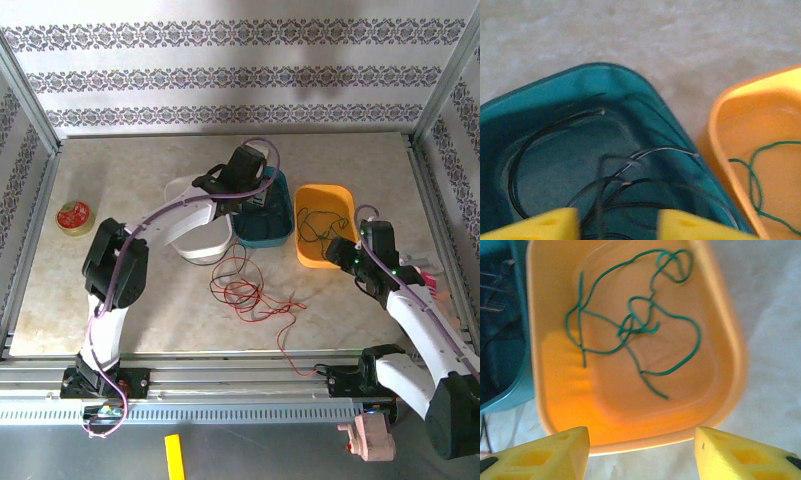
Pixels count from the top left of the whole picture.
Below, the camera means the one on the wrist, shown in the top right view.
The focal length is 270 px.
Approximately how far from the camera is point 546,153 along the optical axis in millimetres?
241

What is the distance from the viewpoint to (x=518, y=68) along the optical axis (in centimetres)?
27.6

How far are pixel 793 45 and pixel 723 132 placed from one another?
0.176 metres

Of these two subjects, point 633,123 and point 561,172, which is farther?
point 633,123

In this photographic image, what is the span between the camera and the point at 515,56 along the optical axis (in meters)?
0.282

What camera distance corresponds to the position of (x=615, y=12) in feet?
1.093

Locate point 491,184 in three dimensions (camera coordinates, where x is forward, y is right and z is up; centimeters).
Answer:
(21.3, -12.7, -5.4)

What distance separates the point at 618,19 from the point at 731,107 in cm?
17.4

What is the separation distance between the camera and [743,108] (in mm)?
281

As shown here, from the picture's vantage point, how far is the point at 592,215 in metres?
0.225

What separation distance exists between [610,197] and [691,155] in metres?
0.083

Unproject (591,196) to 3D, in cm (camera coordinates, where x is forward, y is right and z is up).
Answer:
(23.3, -4.4, -6.9)

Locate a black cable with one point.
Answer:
(600, 218)

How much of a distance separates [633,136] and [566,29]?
0.156 m

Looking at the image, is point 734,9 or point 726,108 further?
point 734,9

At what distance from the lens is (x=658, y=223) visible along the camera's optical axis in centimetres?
23.4

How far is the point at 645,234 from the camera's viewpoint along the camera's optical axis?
22.8cm

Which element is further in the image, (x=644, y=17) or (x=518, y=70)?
(x=644, y=17)
